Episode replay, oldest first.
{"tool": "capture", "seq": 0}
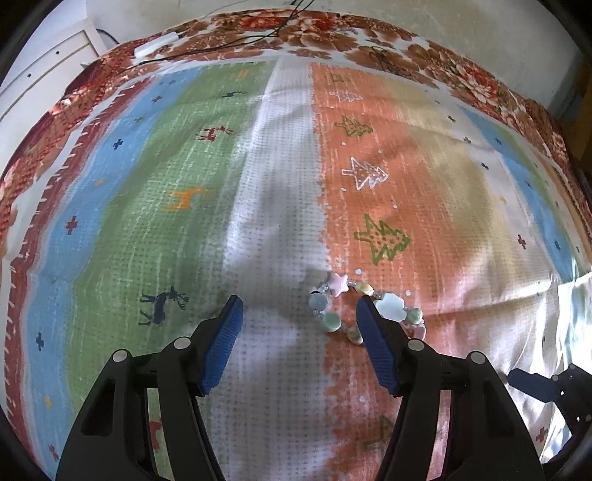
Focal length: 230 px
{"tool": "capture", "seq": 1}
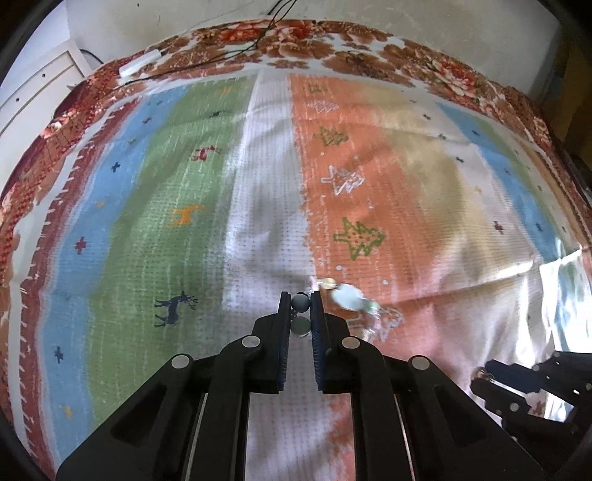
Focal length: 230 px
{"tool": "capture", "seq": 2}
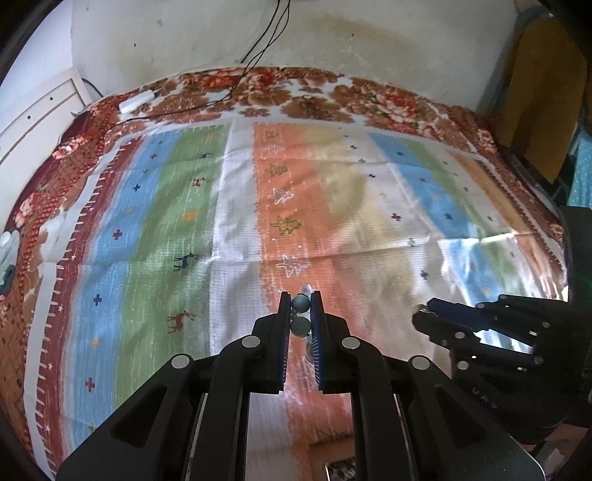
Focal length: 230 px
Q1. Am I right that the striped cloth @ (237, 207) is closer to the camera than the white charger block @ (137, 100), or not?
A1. yep

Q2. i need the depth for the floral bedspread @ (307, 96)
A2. 64.5 cm

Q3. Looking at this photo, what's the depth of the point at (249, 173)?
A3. 38.6 cm

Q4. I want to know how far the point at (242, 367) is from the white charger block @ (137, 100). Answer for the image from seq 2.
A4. 91.9 cm

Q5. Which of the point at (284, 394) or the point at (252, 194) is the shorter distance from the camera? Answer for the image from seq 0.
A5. the point at (284, 394)

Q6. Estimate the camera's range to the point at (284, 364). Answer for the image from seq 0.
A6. 10.7 cm

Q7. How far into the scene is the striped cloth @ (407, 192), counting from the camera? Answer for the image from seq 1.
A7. 20.4 cm

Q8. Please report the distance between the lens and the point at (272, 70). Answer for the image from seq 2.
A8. 67.0 cm

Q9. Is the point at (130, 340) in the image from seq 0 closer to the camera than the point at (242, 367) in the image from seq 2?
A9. nope

